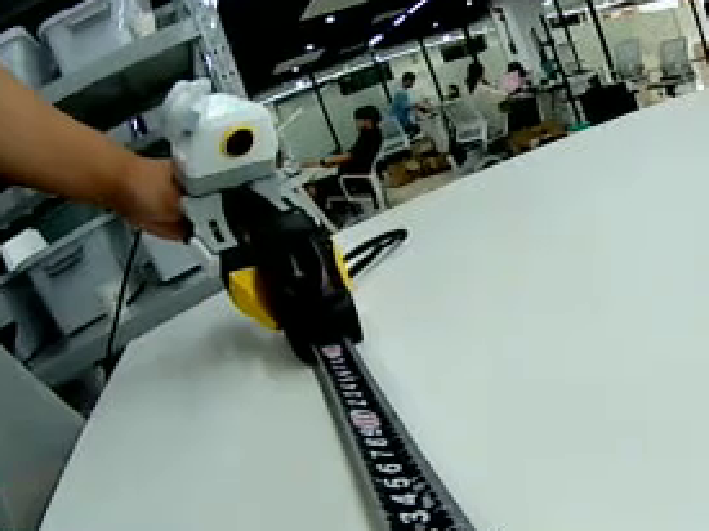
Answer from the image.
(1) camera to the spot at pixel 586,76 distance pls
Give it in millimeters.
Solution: 4879 millimeters
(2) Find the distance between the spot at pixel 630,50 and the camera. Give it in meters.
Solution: 4.747 meters
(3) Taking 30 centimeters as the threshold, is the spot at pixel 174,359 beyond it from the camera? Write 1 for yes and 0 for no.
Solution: 1
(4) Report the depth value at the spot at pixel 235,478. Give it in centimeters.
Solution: 22.6 centimeters
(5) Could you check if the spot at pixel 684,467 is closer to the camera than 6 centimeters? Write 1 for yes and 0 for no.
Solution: 0
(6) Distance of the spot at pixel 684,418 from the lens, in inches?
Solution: 5.5 inches
